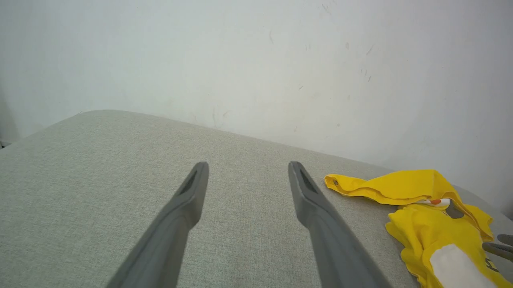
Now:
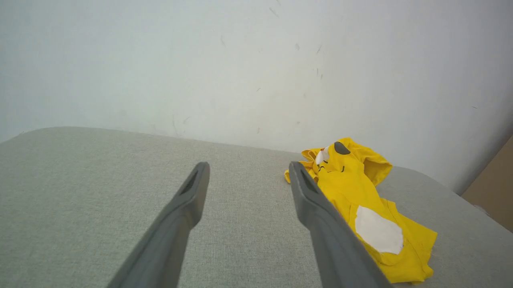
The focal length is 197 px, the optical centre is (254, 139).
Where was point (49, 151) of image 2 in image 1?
[108, 131]
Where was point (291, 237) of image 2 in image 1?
hidden
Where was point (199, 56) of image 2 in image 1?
[245, 52]
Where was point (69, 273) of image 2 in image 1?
[128, 246]
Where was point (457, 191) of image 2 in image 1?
[507, 214]
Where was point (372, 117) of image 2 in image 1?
[420, 125]
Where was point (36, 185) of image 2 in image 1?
[98, 161]
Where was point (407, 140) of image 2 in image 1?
[456, 155]
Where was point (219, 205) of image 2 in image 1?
[263, 199]
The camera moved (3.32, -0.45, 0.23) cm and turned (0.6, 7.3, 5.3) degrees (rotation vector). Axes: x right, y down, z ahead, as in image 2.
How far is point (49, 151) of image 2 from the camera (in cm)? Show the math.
Match in image 1: (108, 131)
Lens distortion: too large to triangulate
Estimated depth ≈ 32.1 cm
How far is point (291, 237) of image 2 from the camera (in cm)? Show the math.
Match in image 1: hidden, so can't triangulate
Estimated depth ≈ 24.9 cm
